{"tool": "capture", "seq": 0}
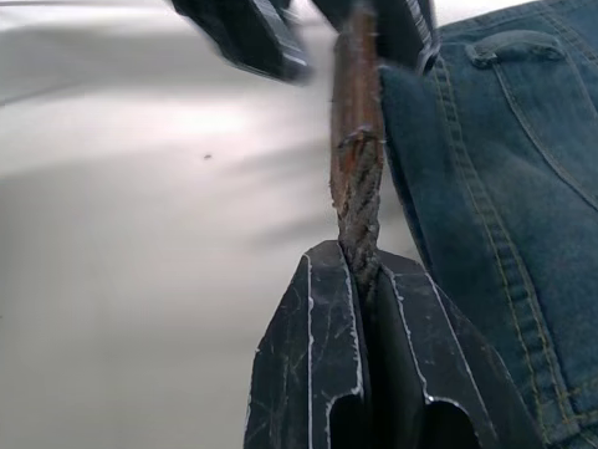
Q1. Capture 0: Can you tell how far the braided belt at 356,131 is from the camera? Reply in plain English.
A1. 3.2 in from the camera.

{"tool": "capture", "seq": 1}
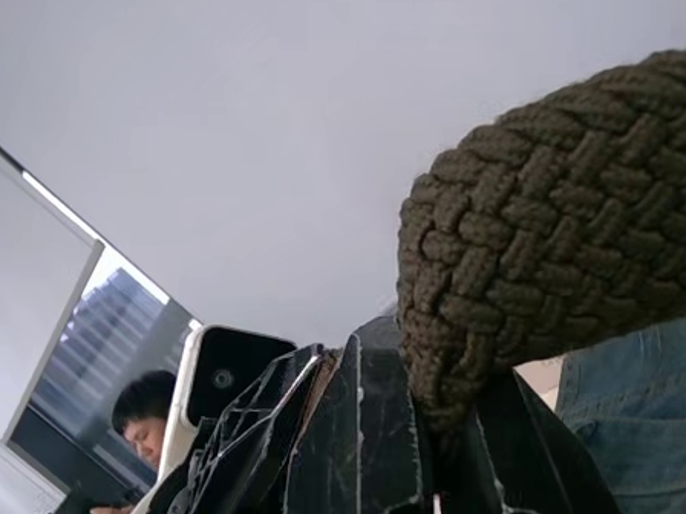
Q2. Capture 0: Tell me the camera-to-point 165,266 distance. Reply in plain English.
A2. Approximately 9.0 in.

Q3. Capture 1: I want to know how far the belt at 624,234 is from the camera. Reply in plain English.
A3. 2.6 in, roughly.

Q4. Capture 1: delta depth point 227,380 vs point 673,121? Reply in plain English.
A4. Around 6.2 in deeper.

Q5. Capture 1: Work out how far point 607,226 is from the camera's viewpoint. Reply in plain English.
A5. Depth: 2.6 in.

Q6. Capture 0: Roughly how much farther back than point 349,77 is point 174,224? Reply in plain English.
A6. Point 174,224 sits 5.6 in further back.

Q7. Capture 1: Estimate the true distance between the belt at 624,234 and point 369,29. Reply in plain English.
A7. The distance is about 36.2 in.

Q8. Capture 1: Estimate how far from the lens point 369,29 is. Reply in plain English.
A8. Close to 36.2 in.

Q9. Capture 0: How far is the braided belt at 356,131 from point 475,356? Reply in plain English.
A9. Around 1.6 in, point to point.

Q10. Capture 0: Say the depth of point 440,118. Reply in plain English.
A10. I'd say 9.9 in.

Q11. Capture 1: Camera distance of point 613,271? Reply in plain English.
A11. Approximately 2.6 in.

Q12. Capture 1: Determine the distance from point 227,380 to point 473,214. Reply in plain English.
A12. My estimate is 6.7 in.

